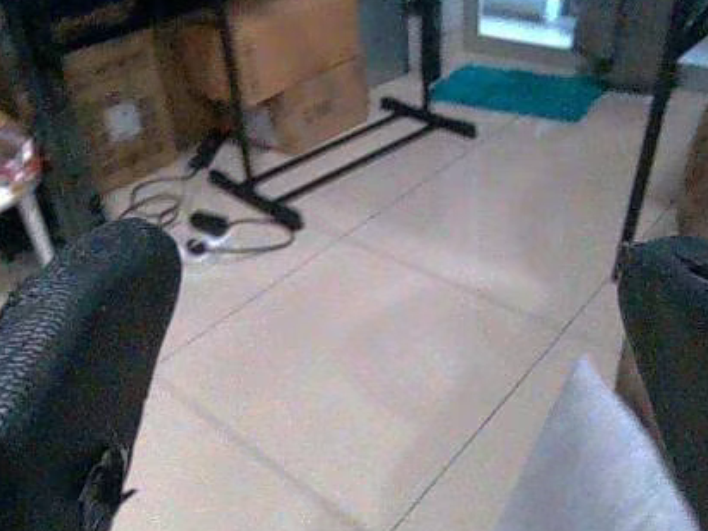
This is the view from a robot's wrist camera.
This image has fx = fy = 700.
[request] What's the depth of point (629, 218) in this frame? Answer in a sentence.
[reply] The camera depth at point (629, 218) is 132.7 centimetres.
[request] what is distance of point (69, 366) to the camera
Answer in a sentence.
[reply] The distance from the camera to point (69, 366) is 6.9 centimetres.
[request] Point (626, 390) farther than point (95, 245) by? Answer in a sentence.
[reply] The depth gap between point (95, 245) and the farther point (626, 390) is 69.8 centimetres.
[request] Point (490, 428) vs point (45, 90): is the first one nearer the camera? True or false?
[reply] true
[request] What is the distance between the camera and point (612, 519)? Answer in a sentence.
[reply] The z-distance from the camera to point (612, 519) is 61.8 centimetres.
